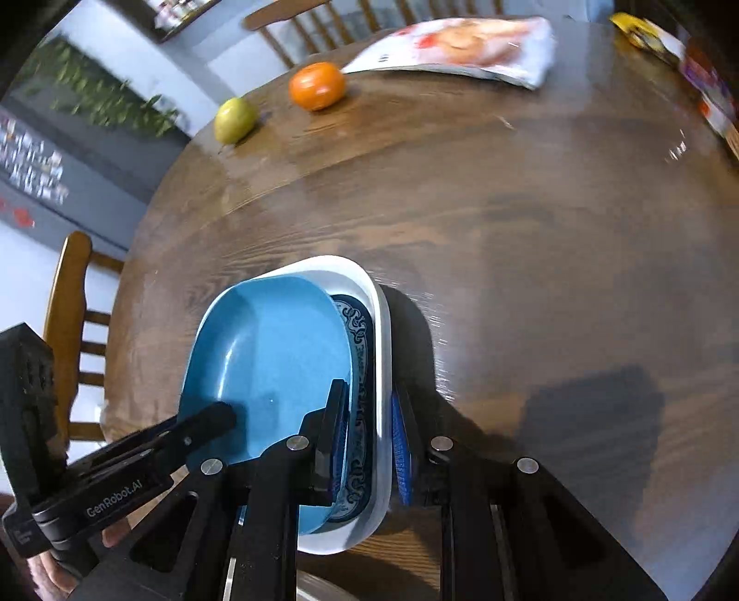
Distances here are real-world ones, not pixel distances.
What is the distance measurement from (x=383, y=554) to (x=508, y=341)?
0.132 meters

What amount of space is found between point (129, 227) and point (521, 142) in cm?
138.5

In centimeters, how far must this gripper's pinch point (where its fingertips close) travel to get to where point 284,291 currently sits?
6.5

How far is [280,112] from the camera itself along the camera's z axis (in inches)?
10.65

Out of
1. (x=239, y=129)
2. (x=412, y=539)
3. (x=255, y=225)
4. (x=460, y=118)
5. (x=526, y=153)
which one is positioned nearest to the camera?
(x=412, y=539)

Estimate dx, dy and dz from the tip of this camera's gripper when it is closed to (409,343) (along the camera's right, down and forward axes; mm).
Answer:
(20, -23, 13)

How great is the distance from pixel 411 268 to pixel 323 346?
6.4cm

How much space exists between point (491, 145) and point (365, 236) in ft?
0.353

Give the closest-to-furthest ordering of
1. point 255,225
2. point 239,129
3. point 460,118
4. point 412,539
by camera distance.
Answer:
point 412,539
point 460,118
point 255,225
point 239,129

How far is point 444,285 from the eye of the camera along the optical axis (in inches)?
5.64

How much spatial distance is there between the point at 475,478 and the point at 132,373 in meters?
0.377

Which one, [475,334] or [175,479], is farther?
[175,479]

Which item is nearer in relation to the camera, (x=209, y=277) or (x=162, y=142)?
(x=209, y=277)

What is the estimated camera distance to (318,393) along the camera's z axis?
12.9cm

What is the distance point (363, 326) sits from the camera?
0.119 metres

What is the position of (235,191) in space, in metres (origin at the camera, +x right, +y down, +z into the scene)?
(-0.135, -0.127, 0.249)

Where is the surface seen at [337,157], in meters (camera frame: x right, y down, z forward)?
(-0.024, -0.126, 0.201)

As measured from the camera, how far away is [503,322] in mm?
127

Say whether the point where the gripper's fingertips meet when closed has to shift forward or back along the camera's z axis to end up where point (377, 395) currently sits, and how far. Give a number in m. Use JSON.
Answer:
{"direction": "back", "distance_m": 0.024}

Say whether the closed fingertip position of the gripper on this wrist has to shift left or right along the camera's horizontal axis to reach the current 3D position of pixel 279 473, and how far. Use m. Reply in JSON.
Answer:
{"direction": "left", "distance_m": 0.024}

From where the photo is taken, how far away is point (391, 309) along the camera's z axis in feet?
0.495

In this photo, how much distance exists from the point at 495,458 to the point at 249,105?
0.408 meters

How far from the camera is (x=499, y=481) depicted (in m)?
0.064

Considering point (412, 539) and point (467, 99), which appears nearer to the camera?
point (412, 539)

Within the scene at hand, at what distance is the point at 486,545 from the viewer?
0.041m

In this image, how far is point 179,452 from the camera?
113 mm

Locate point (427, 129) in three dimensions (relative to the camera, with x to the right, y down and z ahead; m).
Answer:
(0.045, -0.139, 0.176)
